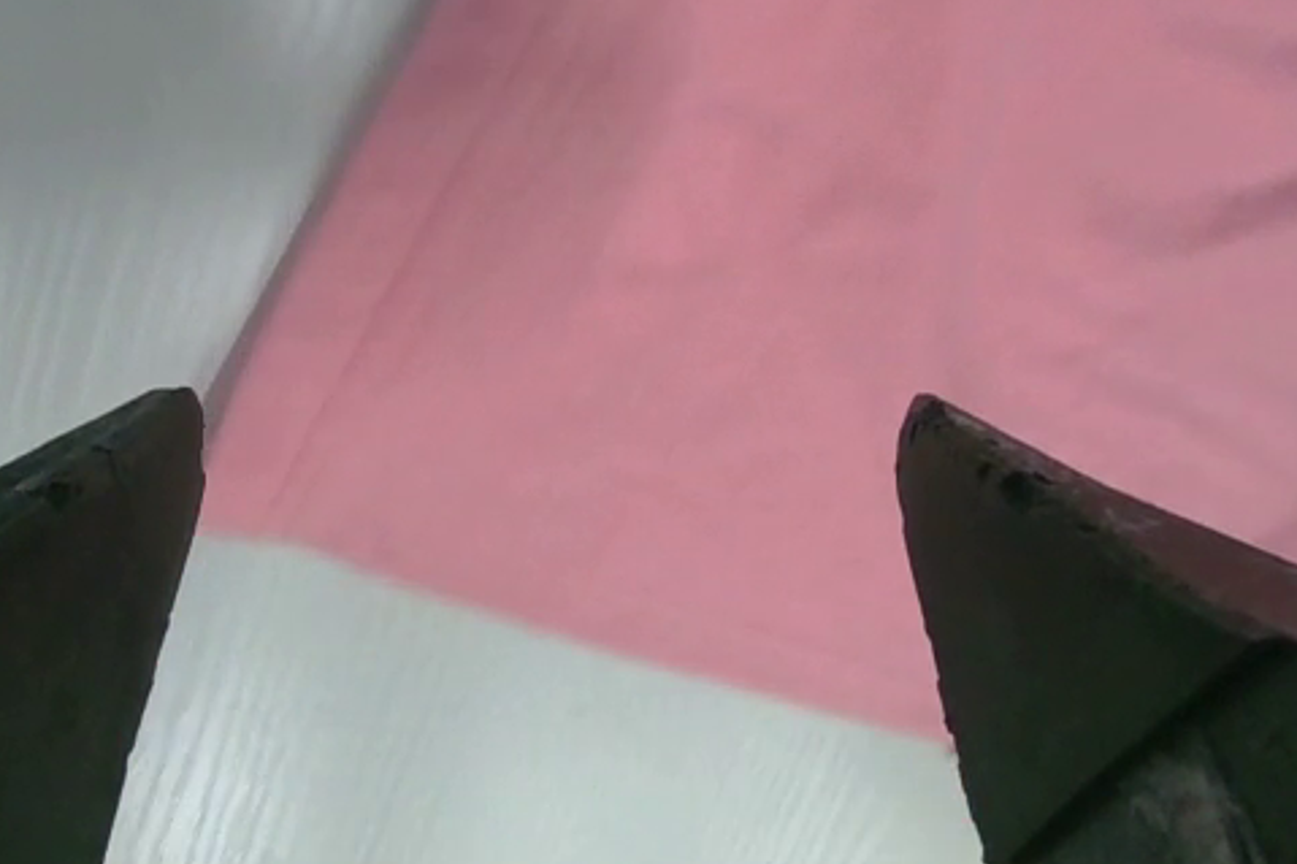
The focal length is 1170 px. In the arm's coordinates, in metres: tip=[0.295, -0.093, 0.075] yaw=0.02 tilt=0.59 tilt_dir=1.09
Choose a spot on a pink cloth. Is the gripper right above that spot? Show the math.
Pink cloth: at (1054, 52)
Spot straight below the gripper: (431, 249)
Gap right in the image ≈ 0.126 m
Gap up in the image ≈ 0.029 m
Image right, in the arm's axes = (cos(yaw), sin(yaw)) = (cos(0.02), sin(0.02)) = (1.000, 0.020)
Image up, in the arm's axes = (-sin(yaw), cos(yaw)) = (-0.020, 1.000)
Move = gap right · image right + gap up · image up = 0.126 · (1.000, 0.020) + 0.029 · (-0.020, 1.000) = (0.125, 0.032) m
Target = tip + move = (0.295, -0.093) + (0.125, 0.032) = (0.420, -0.061) m
Distance to move = √(0.125² + 0.032²) = 0.129 m
Lined up (within 0.02 m)? 0.129 ≥ 0.02, so no
